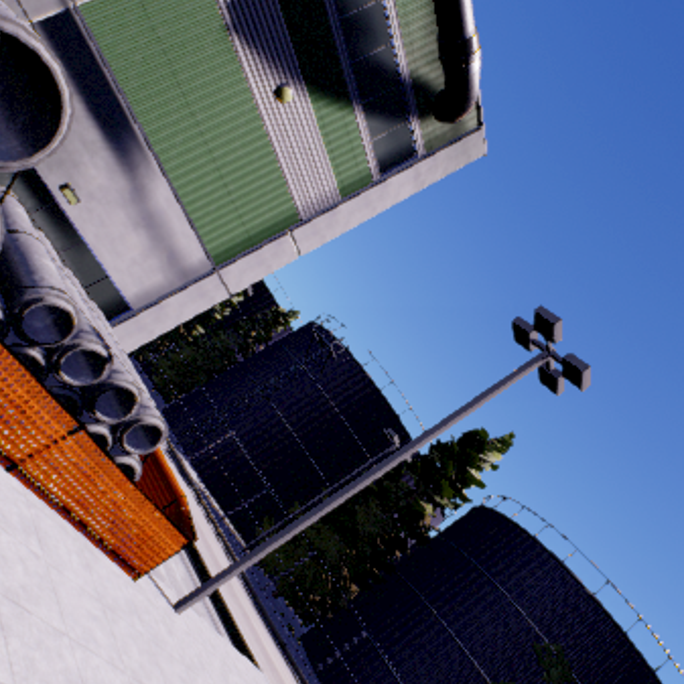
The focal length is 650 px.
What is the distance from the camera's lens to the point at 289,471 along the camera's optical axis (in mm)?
40681

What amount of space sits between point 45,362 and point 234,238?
836 centimetres

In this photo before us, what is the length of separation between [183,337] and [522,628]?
36.1 meters

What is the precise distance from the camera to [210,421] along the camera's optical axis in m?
42.5

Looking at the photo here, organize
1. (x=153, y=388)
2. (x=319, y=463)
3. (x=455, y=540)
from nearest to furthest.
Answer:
(x=455, y=540), (x=319, y=463), (x=153, y=388)

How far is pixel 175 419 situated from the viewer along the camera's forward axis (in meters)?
44.3

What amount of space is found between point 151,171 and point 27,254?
18.1 feet

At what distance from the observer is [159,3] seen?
16300mm

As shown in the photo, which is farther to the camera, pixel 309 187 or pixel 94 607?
pixel 309 187

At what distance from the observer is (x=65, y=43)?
52.1ft

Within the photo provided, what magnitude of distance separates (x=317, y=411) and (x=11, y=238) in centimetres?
2943

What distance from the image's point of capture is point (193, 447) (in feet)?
137

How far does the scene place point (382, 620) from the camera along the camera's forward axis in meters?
30.7

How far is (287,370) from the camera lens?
43840 mm

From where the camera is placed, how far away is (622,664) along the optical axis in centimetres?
2609

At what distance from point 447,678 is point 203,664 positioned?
61.3 feet

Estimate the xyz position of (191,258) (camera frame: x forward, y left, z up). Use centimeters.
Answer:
(1964, 413, 226)

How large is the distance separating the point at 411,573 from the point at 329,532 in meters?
5.51

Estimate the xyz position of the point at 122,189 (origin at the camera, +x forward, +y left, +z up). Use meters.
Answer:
(17.87, 5.38, 3.74)

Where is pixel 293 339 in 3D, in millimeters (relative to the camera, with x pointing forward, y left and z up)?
(47471, 3198, -54)

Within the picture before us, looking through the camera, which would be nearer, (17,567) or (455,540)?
(17,567)

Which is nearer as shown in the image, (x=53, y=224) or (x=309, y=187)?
(x=53, y=224)

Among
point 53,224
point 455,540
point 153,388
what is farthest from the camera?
point 153,388
